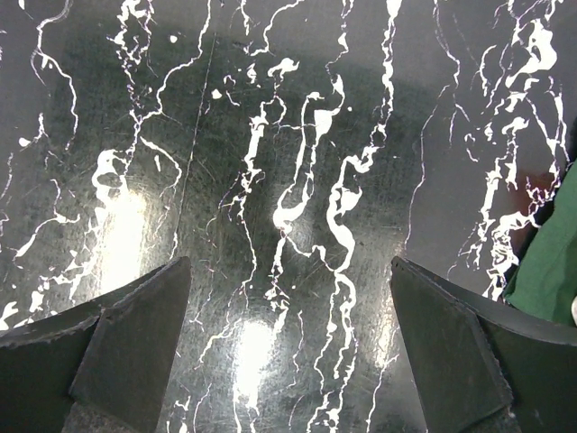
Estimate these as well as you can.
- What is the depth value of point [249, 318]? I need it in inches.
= 10.4
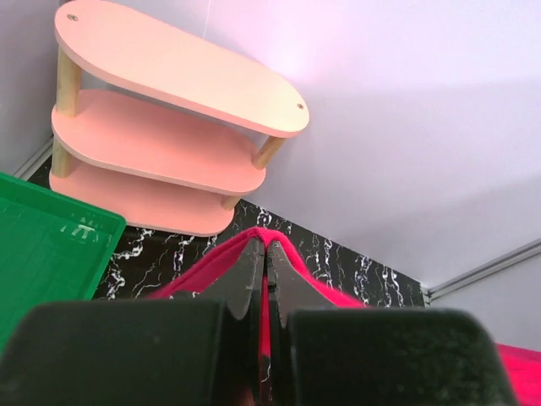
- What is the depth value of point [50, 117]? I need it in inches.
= 26.9
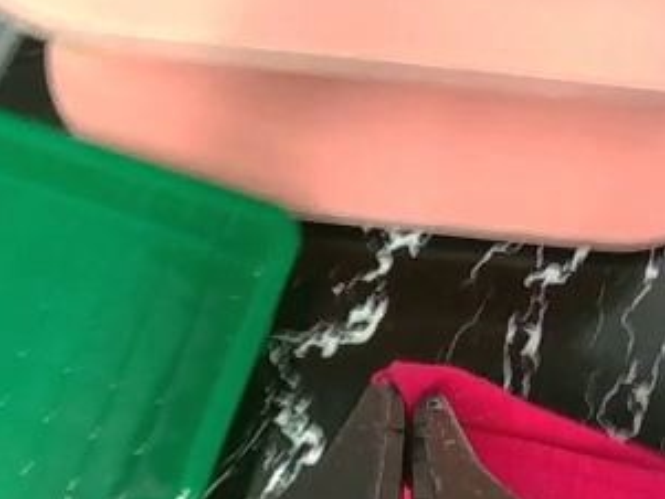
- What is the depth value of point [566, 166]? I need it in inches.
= 18.0
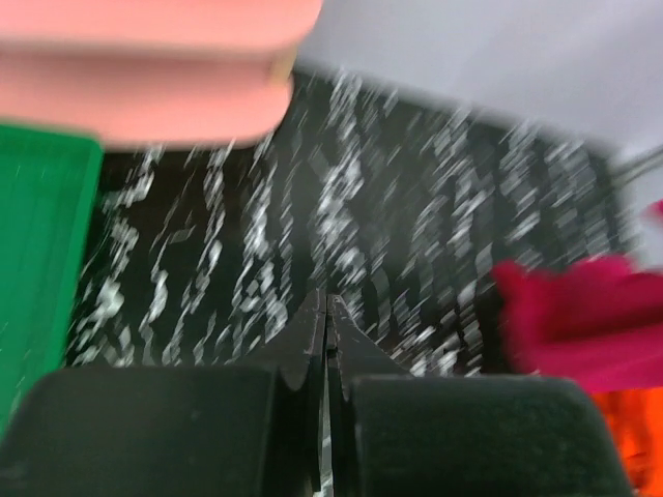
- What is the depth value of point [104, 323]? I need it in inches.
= 17.9
